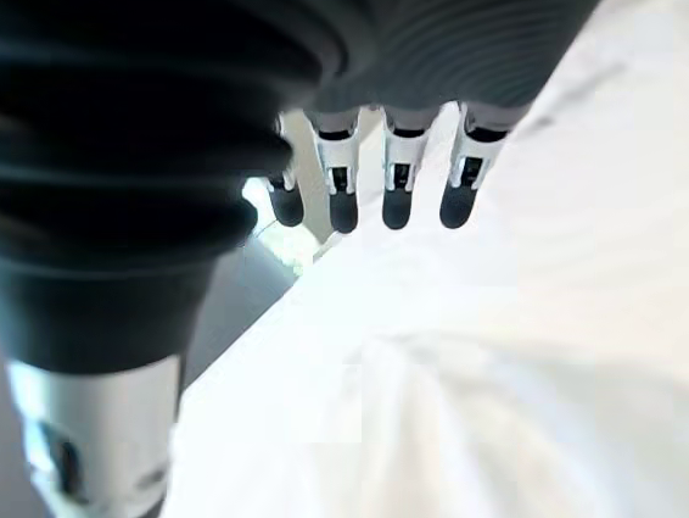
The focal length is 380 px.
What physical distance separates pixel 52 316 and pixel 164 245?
0.066ft

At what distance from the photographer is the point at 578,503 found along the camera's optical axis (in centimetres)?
12.7

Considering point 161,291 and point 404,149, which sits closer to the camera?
point 161,291

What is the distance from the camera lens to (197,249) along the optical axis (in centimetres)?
6.8

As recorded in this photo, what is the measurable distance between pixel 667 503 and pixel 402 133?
158 mm

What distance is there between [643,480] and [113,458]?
0.154 meters

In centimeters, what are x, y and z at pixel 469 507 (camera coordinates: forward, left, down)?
(15.0, -5.1, 10.1)

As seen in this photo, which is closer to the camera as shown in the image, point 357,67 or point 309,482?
point 357,67

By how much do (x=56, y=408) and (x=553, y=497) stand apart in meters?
0.155

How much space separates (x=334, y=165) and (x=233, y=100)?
119 millimetres

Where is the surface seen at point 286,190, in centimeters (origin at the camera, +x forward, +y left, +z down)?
(18.4, 2.7, -3.2)

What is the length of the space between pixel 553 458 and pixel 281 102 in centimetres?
15.7

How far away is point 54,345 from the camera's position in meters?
0.062

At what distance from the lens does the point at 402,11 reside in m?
0.073

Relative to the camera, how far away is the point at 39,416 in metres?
0.066

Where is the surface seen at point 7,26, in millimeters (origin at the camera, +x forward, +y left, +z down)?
(51, 43, -30)

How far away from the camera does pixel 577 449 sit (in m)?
0.140

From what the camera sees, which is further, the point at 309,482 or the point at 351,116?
the point at 309,482

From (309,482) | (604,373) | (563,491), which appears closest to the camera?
(563,491)

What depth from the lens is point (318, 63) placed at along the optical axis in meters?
0.067

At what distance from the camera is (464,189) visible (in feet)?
0.572

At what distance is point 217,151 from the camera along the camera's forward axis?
65 millimetres

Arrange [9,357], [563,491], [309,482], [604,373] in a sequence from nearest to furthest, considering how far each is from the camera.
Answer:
1. [9,357]
2. [563,491]
3. [604,373]
4. [309,482]
